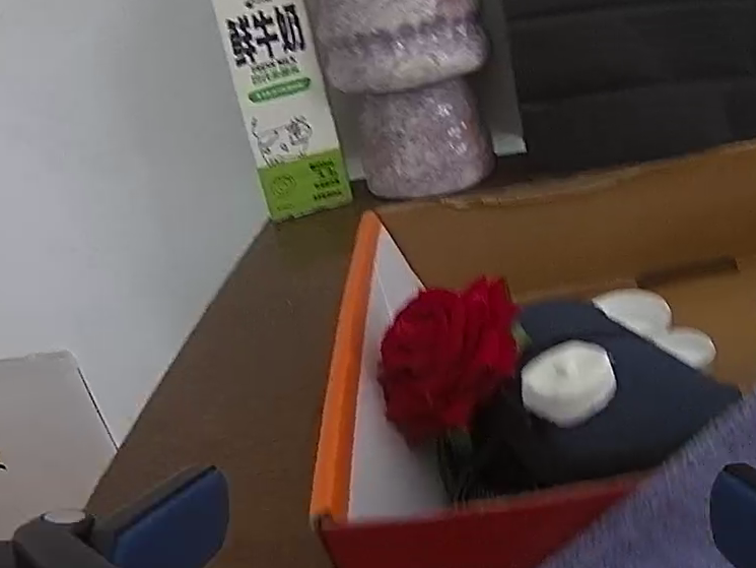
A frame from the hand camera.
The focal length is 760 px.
Q1. Is the white candle less likely than the milk carton near (x=275, y=82) to fit entirely within the robot hand?
A1. No

Q2. Which word should not go in the gap of 'in real life, the white candle is ___ than the milk carton near (x=275, y=82)', bigger or smaller?
A2. Bigger

